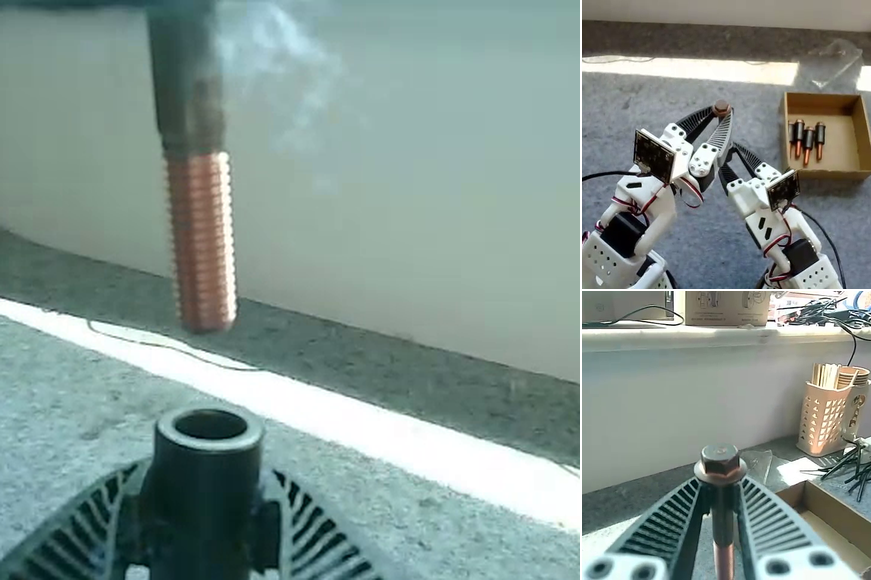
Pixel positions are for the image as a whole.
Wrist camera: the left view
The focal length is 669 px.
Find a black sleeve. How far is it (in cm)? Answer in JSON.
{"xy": [199, 506], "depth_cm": 11.3}
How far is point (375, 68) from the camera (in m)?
0.448
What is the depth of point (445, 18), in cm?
41.3
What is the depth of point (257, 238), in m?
0.552
